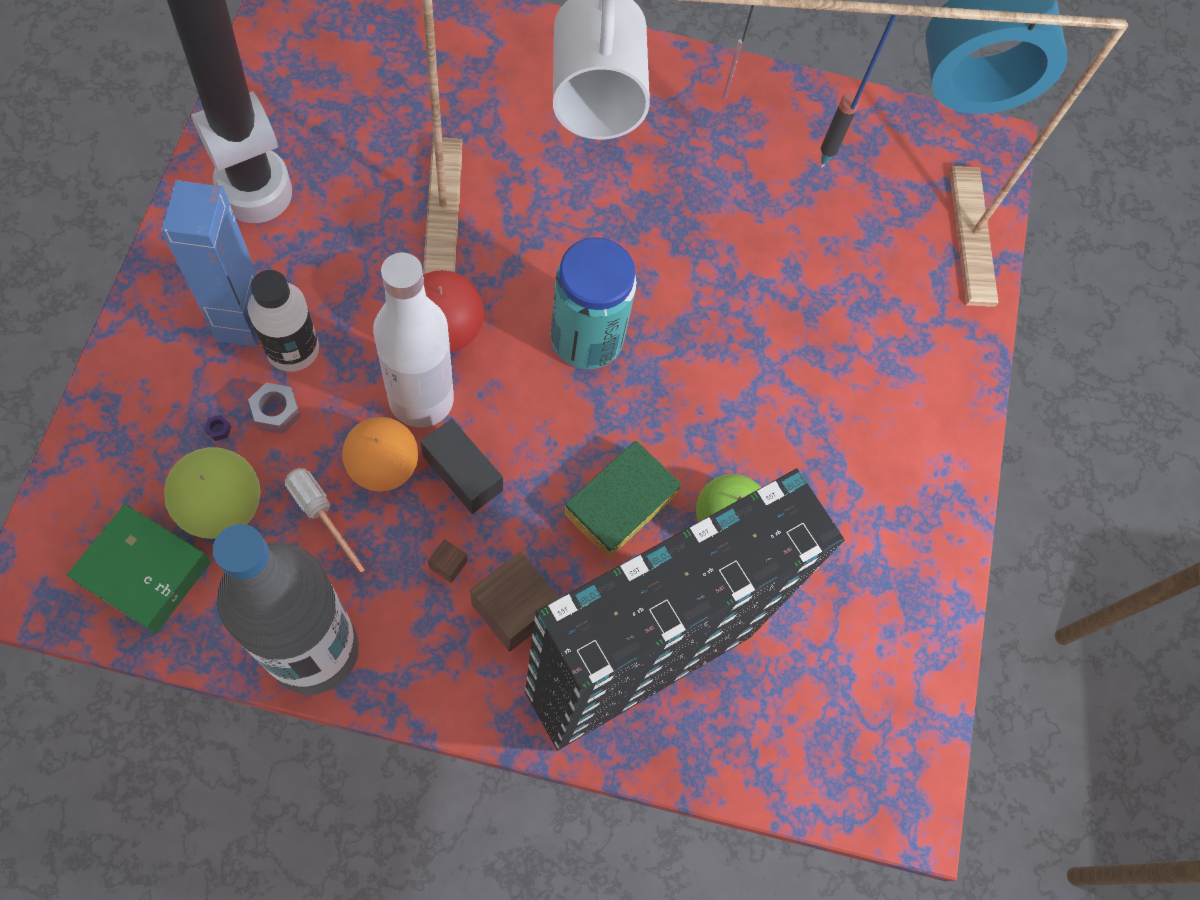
Seen from the camera, the jar seen at [592, 302] lies at a depth of 96.5 centimetres.
In this photo, of the bottle seen at [284, 611] and the spot at [53, 115], the more distant one is the spot at [53, 115].
Seen from the camera, the box seen at [139, 568] lies at a depth of 95.2 centimetres.
